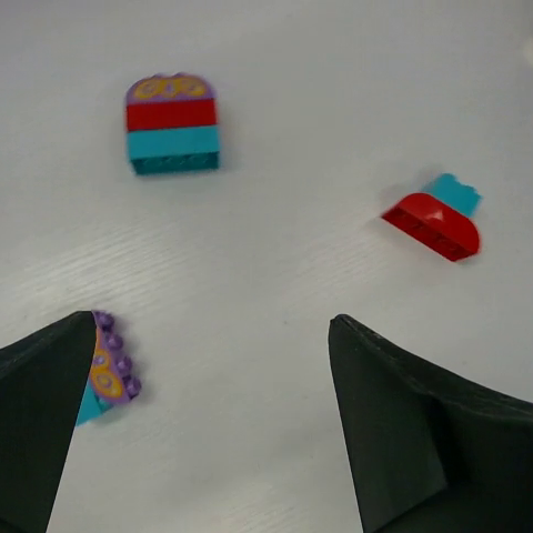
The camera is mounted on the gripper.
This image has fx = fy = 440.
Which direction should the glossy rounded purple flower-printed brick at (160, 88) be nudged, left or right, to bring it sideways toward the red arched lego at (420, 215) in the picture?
Right.
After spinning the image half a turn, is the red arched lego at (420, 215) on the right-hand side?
No.
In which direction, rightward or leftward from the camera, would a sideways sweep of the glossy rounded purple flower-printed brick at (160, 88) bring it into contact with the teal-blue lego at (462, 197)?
Rightward.
